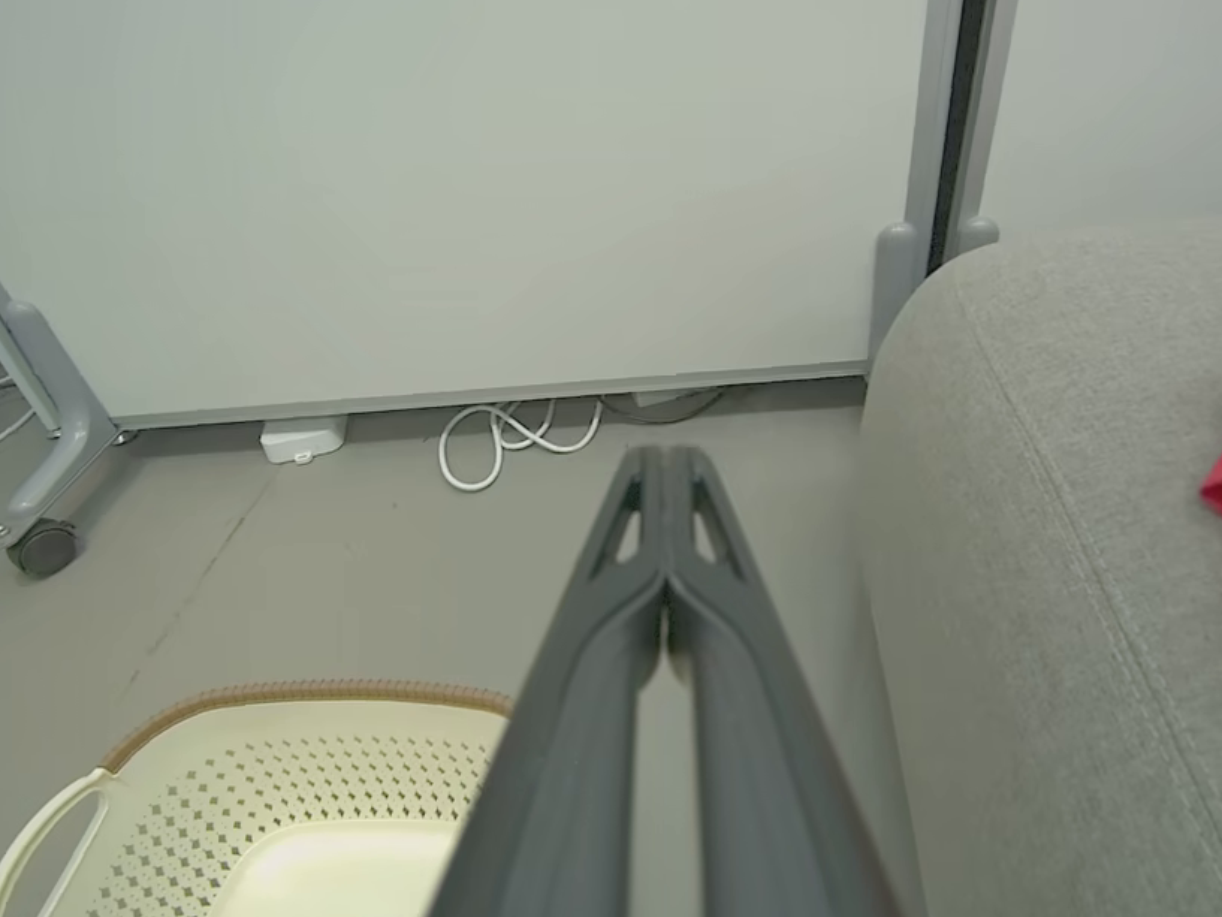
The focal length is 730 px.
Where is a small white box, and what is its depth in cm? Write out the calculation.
Location: (307, 437)
Edge pixels: (262, 442), (343, 438)
Apparent size = sqrt((343 - 262)**2 + (442 - 438)**2) = 81 px
Physical size ~ 9.5 cm
Depth = focal length * physical size / apparent size = 730 * 9.5 / 81 = 85.6 cm
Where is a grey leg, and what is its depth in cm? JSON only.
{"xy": [87, 430], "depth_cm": 85.6}
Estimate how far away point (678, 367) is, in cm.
83.8
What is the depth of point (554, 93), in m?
0.652
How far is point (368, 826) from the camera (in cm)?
52.2
